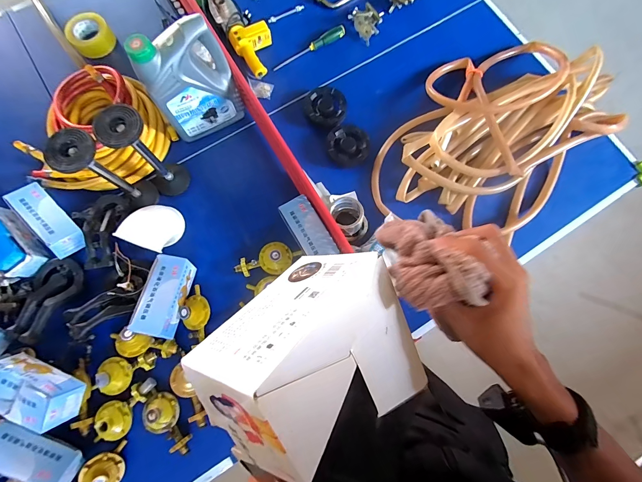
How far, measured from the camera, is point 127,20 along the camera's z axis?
39.39 inches

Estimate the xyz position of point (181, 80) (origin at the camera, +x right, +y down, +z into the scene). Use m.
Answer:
(-0.326, -0.372, 0.715)

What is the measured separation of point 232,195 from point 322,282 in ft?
2.22

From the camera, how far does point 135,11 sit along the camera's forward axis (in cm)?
101.2

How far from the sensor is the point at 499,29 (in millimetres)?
1041

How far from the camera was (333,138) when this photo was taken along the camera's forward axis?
0.88 m

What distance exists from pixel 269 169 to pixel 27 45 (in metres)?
0.93

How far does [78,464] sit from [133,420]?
137 millimetres

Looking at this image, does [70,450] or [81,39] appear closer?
[70,450]

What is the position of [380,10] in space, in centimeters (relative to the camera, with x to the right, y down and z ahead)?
(19.5, -76.2, 101.8)

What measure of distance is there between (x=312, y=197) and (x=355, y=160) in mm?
219

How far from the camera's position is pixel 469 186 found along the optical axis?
2.742 feet

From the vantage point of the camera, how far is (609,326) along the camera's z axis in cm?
173.6

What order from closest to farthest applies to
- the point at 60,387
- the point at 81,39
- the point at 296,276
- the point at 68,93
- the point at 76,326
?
the point at 296,276
the point at 60,387
the point at 76,326
the point at 68,93
the point at 81,39

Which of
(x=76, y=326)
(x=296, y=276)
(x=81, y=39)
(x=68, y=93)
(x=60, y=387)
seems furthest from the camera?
(x=81, y=39)

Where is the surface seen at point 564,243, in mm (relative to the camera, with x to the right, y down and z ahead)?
(1389, 13, 1757)

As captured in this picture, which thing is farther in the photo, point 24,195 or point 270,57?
point 270,57

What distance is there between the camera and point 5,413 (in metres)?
0.64

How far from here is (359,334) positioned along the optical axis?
27.7 centimetres

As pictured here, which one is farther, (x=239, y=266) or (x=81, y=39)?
(x=81, y=39)

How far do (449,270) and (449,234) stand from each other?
0.159 feet

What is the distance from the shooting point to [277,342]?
23.2cm

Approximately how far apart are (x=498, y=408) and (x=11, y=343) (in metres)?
1.03
